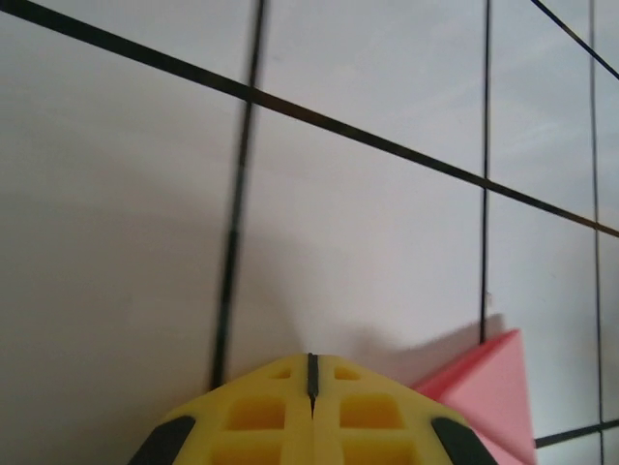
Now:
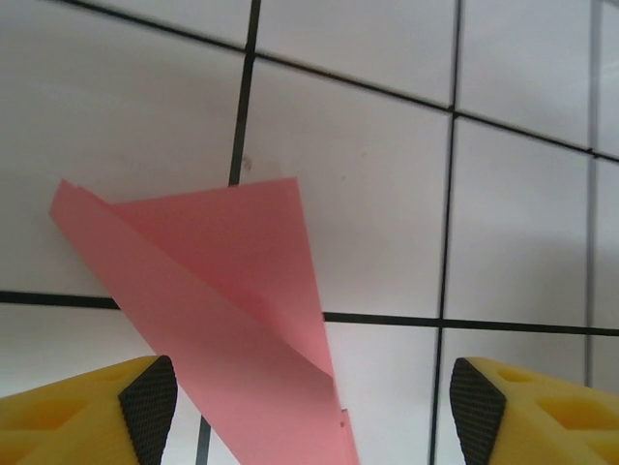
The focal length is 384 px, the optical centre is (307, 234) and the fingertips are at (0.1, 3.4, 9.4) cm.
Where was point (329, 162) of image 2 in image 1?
[533, 291]
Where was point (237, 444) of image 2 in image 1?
out of view
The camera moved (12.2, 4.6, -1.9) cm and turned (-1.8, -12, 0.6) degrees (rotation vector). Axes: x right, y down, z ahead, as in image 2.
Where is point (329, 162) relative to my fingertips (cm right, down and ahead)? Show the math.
Match in image 1: (533, 291)
Lens distortion: small
Corrected for the turn = (533, 291) rotated by (1.8, 12, -0.6) degrees = (658, 284)
Parallax in x = 658 − 329 = 329 px
Pixels from centre = 658 − 307 = 351 px
Depth = (focal length × move right − pixels from centre × move ahead) ÷ parallax = (384 × 12.2 − 351 × (-1.9)) ÷ 329 = (4684.8 − (-666.9)) ÷ 329 = 5351.7 ÷ 329 = 16.3 cm
Right of the camera = (x − centre x) × depth ÷ focal length = (329 − 307) × 16.3 ÷ 384 = 0.9 cm
Down from the camera = (y − centre y) × depth ÷ focal length = (162 − 234) × 16.3 ÷ 384 = -3.1 cm
Offset = (right, down, depth) − fingertips = (0.9, -3.1, 16.3) − (0.1, 3.4, 9.4) = (0.8, -6.5, 6.9) cm
Is that point where the fingertips would close? no
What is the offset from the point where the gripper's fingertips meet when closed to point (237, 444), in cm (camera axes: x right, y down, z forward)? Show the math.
Match in image 1: out of view, so can't triangulate
Depth ≈ 13.6 cm
Right of the camera = (x − centre x) × depth ÷ focal length = (237 − 307) × 13.6 ÷ 384 = -2.5 cm
Down from the camera = (y − centre y) × depth ÷ focal length = (444 − 234) × 13.6 ÷ 384 = 7.4 cm
Offset = (right, down, depth) − fingertips = (-2.5, 7.4, 13.6) − (0.1, 3.4, 9.4) = (-2.6, 4.0, 4.2) cm
Is that point where the fingertips would close? no
